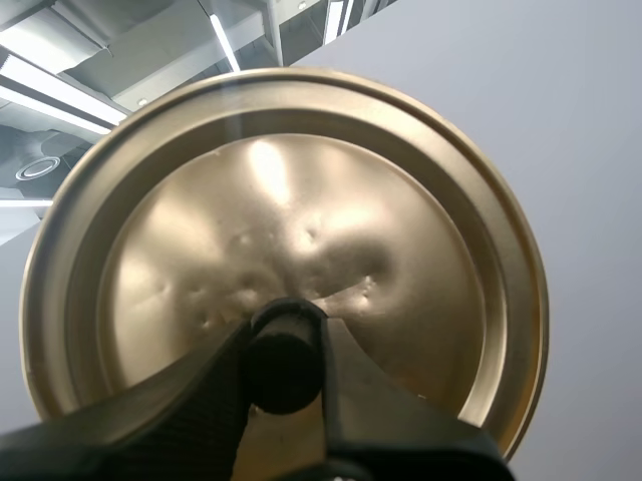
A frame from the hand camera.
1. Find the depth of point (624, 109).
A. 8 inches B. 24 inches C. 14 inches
C
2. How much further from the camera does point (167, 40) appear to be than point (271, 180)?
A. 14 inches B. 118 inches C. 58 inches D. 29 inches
C
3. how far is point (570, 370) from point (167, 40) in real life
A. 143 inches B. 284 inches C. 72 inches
C
